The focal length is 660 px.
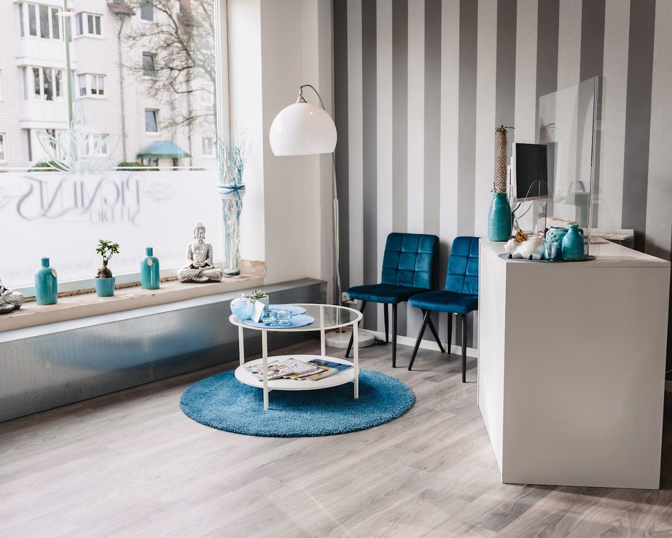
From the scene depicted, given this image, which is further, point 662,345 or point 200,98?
point 200,98

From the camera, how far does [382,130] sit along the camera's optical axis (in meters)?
4.83

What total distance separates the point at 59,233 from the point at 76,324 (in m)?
0.73

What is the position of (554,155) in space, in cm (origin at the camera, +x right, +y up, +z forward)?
(99, 52, 301)

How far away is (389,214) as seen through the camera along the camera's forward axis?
191 inches

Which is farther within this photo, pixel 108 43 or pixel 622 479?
pixel 108 43

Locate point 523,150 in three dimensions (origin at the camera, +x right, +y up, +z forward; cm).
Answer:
(87, 55, 308)

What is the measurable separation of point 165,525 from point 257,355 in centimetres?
228

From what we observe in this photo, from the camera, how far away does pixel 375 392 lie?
3758 mm

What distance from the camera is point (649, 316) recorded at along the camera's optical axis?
2.55m

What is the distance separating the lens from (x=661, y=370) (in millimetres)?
2564

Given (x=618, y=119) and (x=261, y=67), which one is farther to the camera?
(x=261, y=67)

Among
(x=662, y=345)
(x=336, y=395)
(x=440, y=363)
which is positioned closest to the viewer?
(x=662, y=345)

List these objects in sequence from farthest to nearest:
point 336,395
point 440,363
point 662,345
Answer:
point 440,363 > point 336,395 > point 662,345

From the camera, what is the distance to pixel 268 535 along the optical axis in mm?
2311

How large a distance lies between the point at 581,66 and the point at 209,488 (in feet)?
10.3

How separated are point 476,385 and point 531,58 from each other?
2.04 metres

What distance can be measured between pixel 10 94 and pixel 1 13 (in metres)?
0.45

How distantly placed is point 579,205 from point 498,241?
621 millimetres

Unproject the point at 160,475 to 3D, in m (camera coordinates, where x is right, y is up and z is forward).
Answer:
(-0.74, -0.87, 2.78)

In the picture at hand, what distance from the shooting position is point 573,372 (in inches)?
103

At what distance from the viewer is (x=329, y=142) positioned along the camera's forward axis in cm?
369

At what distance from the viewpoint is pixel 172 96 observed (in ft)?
15.4
